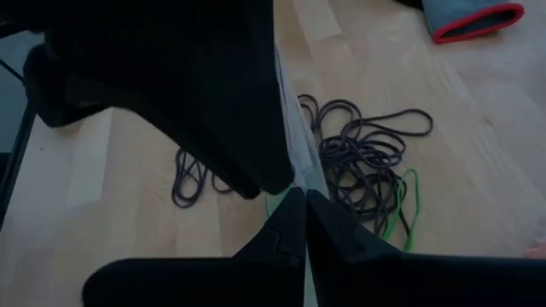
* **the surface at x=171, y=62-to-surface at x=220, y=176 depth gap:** 31 millimeters.
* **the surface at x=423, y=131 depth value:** 254 millimeters.
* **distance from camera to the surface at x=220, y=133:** 90 millimeters.
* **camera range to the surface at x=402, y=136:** 256 millimeters.
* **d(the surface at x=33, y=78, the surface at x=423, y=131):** 275 millimeters.
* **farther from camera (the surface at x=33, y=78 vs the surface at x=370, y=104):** The surface at x=370, y=104.
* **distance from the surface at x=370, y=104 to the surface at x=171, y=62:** 237 millimeters.
